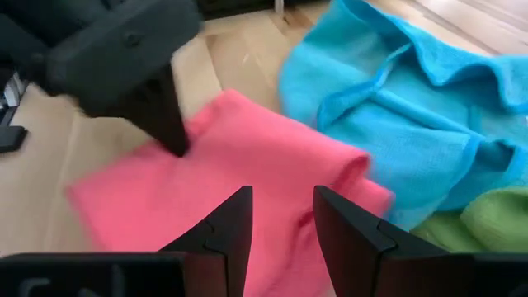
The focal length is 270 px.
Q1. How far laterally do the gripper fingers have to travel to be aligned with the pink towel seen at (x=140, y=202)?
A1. 0.091 meters left

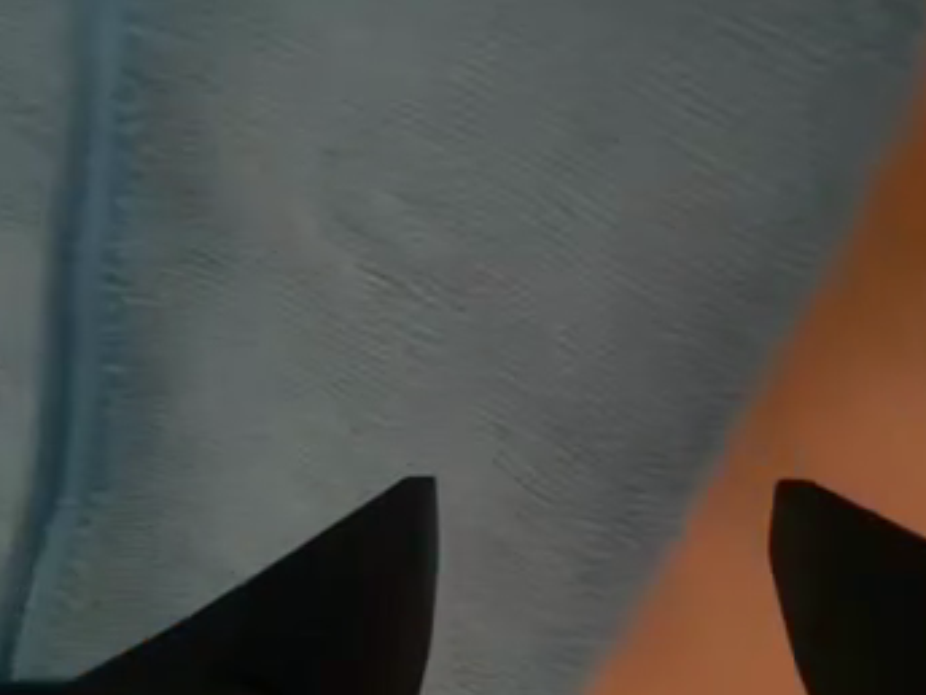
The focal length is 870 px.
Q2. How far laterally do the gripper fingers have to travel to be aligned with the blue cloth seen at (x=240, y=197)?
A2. 0.053 meters left

